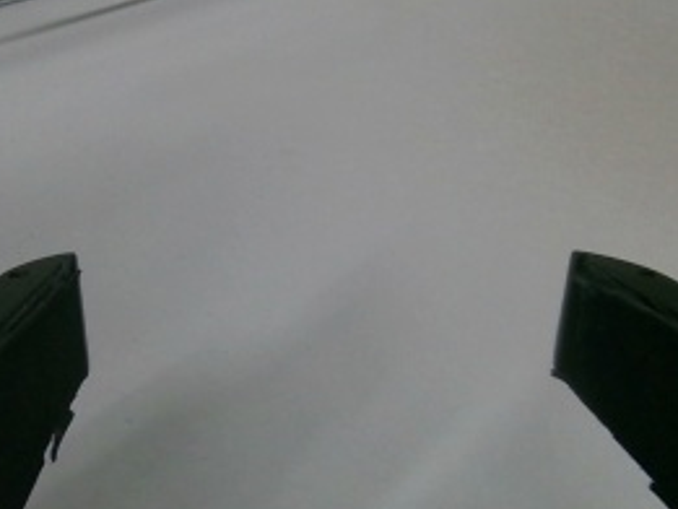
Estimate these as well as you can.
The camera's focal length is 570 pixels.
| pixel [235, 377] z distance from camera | 14 cm |
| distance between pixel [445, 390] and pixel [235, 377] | 5 cm |
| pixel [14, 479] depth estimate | 7 cm |
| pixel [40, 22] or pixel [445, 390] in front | Pixel [445, 390] |
